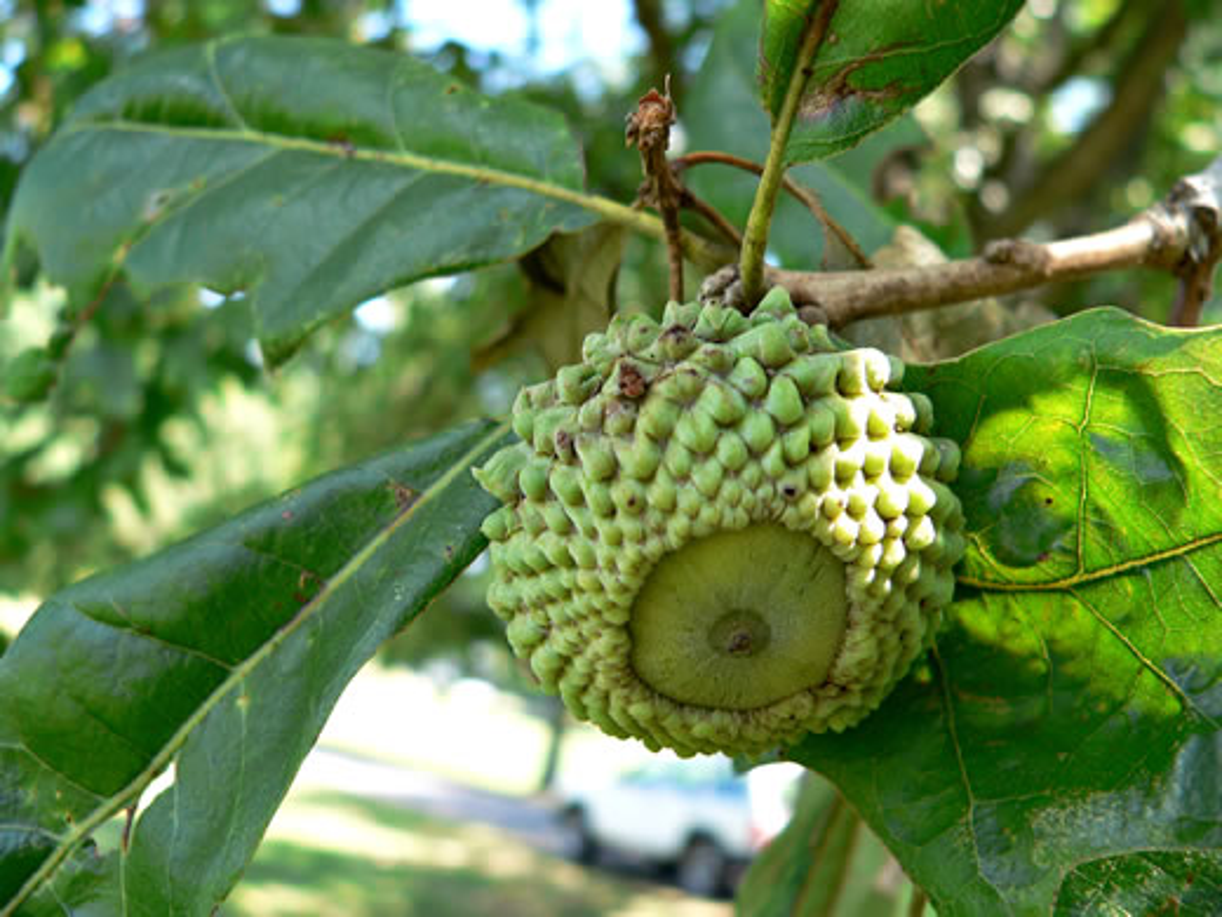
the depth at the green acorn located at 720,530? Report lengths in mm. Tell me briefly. 121 mm from the camera.
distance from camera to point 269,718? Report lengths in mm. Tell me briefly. Somewhere near 126 mm.
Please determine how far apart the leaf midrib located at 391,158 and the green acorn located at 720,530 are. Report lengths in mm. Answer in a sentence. My estimate is 38 mm.
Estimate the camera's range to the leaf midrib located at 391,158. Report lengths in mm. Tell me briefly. About 136 mm from the camera.
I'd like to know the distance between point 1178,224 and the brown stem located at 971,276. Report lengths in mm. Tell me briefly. About 16 mm apart.
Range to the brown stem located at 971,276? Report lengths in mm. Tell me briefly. About 128 mm.
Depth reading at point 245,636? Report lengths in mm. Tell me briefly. Approximately 127 mm.
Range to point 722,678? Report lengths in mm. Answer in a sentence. It's roughly 122 mm from the lens.
